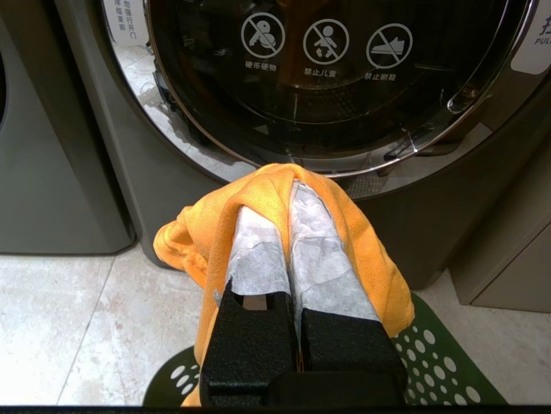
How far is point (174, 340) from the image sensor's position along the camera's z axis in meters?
0.76

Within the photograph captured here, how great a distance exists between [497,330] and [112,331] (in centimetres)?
82.5

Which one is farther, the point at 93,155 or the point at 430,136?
the point at 93,155

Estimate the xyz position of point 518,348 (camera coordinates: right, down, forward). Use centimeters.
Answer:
(51.3, 30.0, 82.0)

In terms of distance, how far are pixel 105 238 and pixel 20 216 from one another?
174mm

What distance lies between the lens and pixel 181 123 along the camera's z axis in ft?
1.72

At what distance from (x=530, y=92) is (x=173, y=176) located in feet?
1.69

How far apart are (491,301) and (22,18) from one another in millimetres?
996

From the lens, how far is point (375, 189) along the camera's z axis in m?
0.59

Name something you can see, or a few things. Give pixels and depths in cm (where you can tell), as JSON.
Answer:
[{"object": "orange garment", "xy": [253, 202]}, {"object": "green basket", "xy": [431, 368], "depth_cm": 53.4}, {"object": "door", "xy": [340, 75], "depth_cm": 47.3}]

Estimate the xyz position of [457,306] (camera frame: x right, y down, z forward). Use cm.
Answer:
(40.5, 22.2, 86.2)

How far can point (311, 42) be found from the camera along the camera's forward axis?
44.4 centimetres

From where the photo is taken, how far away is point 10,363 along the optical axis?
696 mm

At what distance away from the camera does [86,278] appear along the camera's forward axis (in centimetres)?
83.1

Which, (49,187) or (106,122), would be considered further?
(49,187)

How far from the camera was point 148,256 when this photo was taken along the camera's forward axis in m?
0.84

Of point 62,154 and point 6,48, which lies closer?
point 6,48

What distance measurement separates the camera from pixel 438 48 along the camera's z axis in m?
0.46
